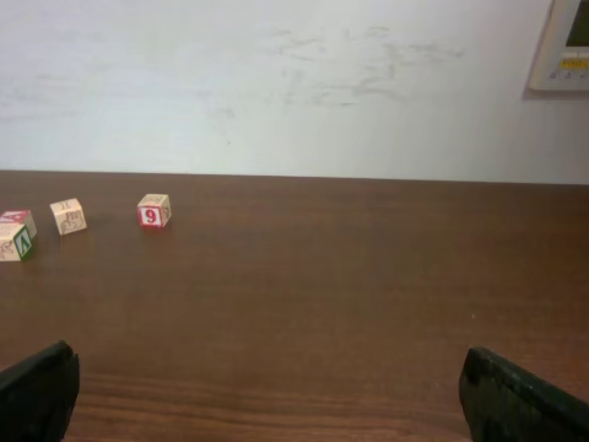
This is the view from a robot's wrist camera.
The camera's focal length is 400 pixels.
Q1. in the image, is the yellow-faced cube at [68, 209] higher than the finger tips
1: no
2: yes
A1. 2

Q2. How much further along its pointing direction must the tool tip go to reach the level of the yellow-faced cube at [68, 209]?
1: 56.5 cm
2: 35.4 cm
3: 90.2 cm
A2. 2

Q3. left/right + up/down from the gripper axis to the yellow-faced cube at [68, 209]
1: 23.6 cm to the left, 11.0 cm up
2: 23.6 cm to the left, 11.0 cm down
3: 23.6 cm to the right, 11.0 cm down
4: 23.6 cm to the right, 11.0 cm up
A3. 2

